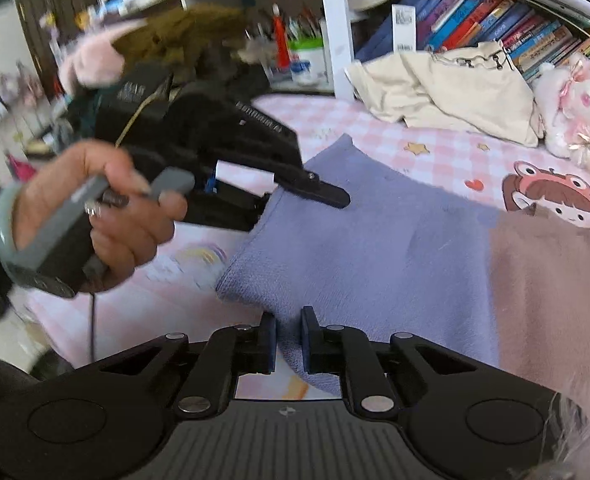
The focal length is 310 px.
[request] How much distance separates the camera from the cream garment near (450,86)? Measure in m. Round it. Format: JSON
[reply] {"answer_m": 0.42}
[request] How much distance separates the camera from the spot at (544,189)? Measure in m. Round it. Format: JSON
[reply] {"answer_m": 0.30}
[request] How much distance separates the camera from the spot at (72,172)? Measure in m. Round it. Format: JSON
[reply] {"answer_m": 0.15}
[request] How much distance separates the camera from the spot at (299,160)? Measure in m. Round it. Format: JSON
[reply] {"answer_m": 0.20}
